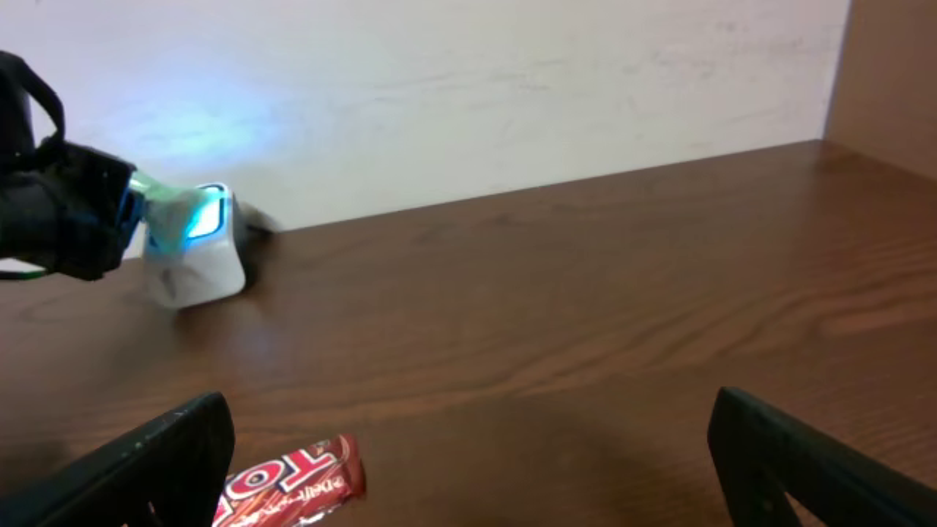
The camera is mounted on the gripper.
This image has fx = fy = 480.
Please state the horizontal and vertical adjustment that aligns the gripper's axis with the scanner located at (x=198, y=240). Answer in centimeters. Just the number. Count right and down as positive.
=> (-26.0, 10.1)
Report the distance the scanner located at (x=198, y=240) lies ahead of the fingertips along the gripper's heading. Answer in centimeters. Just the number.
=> 35.2
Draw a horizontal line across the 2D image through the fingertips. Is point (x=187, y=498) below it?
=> yes
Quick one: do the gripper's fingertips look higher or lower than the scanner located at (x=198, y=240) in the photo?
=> lower
